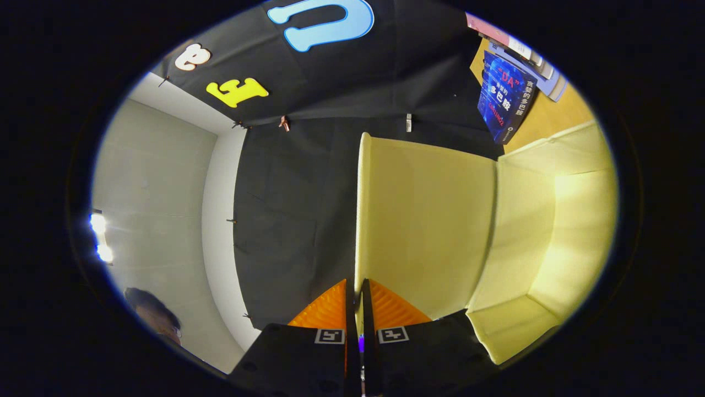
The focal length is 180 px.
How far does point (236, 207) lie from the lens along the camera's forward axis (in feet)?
3.993

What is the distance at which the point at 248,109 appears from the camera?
0.915m

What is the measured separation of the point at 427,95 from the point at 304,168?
0.830m

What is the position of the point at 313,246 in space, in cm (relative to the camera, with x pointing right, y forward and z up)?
(-25.3, 98.1, -26.4)

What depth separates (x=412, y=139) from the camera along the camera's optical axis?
2.742ft

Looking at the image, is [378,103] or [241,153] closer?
[378,103]

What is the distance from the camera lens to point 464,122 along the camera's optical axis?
73.3cm

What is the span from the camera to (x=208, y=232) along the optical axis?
1423 millimetres

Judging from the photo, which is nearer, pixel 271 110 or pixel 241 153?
pixel 271 110

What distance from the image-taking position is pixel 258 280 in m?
1.118

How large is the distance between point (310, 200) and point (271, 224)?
0.360 metres

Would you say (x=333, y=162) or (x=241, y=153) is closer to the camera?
(x=333, y=162)

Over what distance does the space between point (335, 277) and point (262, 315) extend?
0.956 m

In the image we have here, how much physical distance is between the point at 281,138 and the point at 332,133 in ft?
1.349

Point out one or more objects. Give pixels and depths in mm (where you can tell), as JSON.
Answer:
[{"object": "grey wall", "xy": [155, 220]}, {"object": "black cloth", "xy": [297, 193], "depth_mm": 1034}, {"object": "pale yellow storage box", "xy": [513, 231]}]

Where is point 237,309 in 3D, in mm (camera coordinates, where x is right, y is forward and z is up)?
(-1297, 1297, -1288)

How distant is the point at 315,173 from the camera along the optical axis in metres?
1.002

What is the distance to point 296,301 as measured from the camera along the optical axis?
39.52 inches
